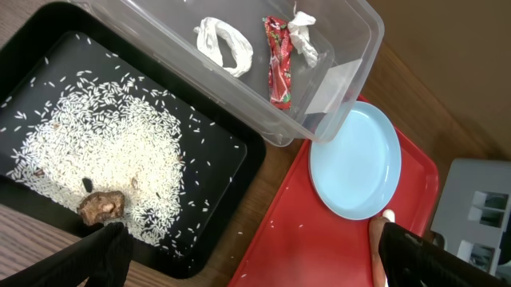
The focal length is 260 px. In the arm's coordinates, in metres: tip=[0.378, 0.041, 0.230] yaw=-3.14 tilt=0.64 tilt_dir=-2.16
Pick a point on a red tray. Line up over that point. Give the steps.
Red tray: pixel (313, 254)
Where the gripper would land: (179, 182)
Offset right in the picture ≈ 0.196 m
Offset up in the picture ≈ -0.112 m
Picture right, in the arm's axes = (cos(yaw), sin(yaw)) = (cos(-3.14), sin(-3.14)) = (-1.000, -0.002)
Picture up, in the arm's axes = (-sin(yaw), cos(yaw)) = (0.002, -1.000)
Move = offset right × picture right + offset up × picture up = 0.196 × (-1.000, -0.002) + (-0.112) × (0.002, -1.000) = (-0.196, 0.112) m
Goal = tip + move = (0.378, 0.041) + (-0.196, 0.112) = (0.182, 0.153) m
Distance to move = √((-0.196)² + 0.112²) = 0.226 m
Lined up before the move (within 0.02 m)? 0.226 ≥ 0.02, so no
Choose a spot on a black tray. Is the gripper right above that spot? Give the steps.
Black tray: pixel (45, 39)
Where the gripper would land: (179, 182)
Offset right in the picture ≈ -0.138 m
Offset up in the picture ≈ 0.147 m
Picture right, in the arm's axes = (cos(yaw), sin(yaw)) = (cos(-3.14), sin(-3.14)) = (-1.000, -0.002)
Picture up, in the arm's axes = (-sin(yaw), cos(yaw)) = (0.002, -1.000)
Move = offset right × picture right + offset up × picture up = -0.138 × (-1.000, -0.002) + 0.147 × (0.002, -1.000) = (0.138, -0.147) m
Goal = tip + move = (0.378, 0.041) + (0.138, -0.147) = (0.516, -0.106) m
Distance to move = √(0.138² + (-0.147)²) = 0.202 m
Lined up (within 0.02 m)? 0.202 ≥ 0.02, so no
